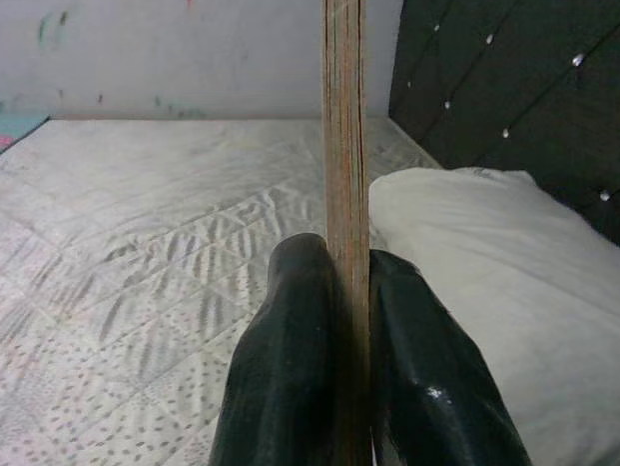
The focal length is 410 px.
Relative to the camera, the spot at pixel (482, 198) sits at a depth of 681 mm.
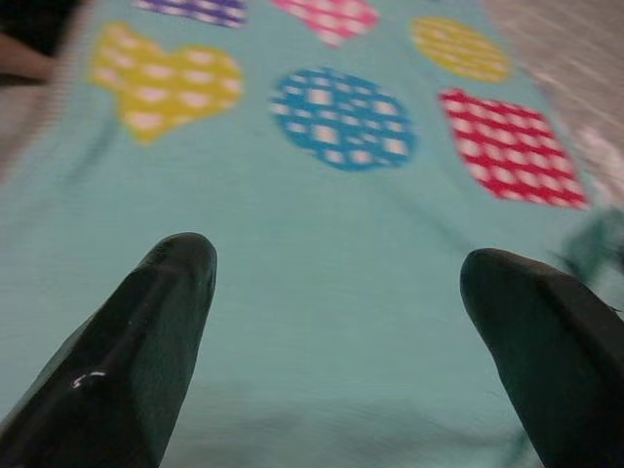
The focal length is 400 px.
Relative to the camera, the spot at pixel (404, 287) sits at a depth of 254 mm.
